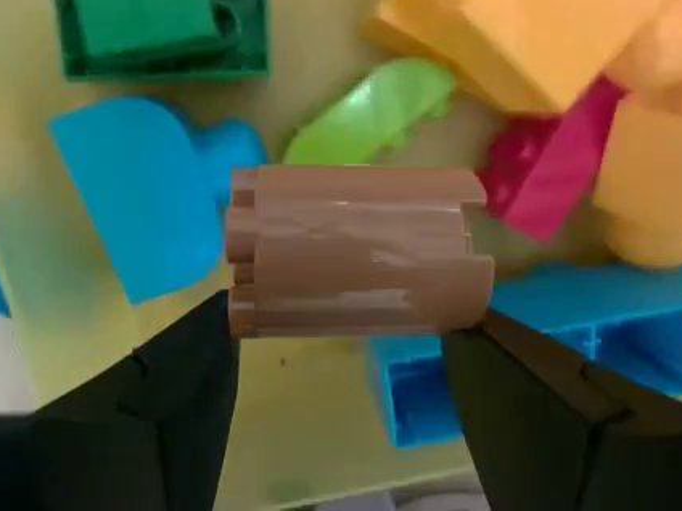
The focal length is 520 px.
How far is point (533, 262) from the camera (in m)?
0.20
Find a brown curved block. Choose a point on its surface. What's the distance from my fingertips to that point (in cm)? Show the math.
Where the fingertips would meet: pixel (343, 312), depth ≈ 10.9 cm
Brown curved block: pixel (354, 261), depth ≈ 8.4 cm
Ahead = object depth - fingertip depth = 8.4 - 10.9 = -2.5 cm
Right of the fingertips ≈ -0.1 cm
Down from the fingertips ≈ -1.3 cm
Total distance = √(ahead² + right² + down²) = √((-2.5)² + (-0.1)² + (-1.3)²) = 2.8 cm
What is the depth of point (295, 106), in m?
0.19
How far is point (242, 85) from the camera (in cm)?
18.5
